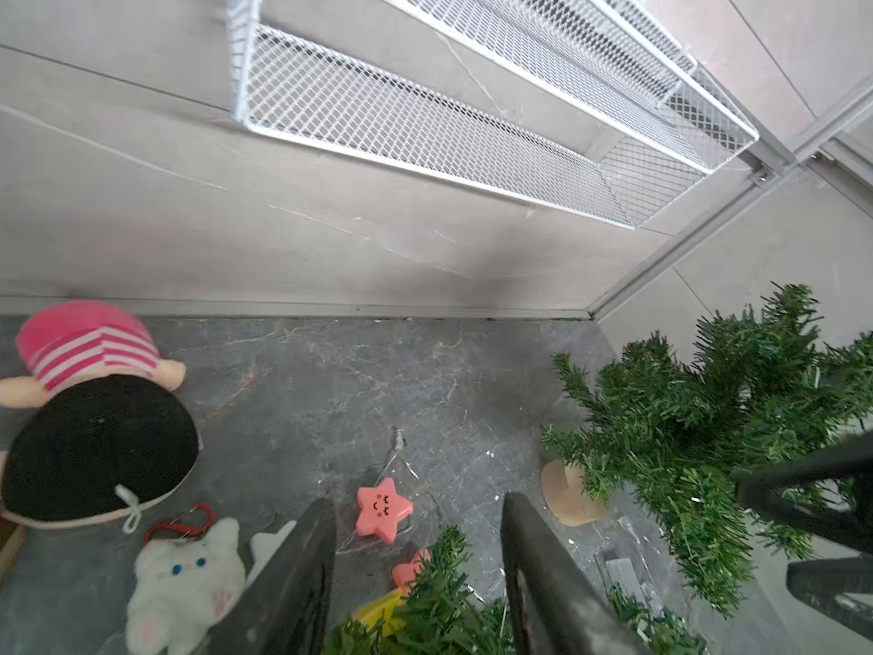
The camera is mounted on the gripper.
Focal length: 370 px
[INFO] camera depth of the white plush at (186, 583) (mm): 266
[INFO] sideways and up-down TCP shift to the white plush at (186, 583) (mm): left 170 / down 197
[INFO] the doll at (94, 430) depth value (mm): 249
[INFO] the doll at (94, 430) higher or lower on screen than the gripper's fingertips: higher
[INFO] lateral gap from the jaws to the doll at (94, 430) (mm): left 221
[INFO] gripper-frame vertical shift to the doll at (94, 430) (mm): down 92
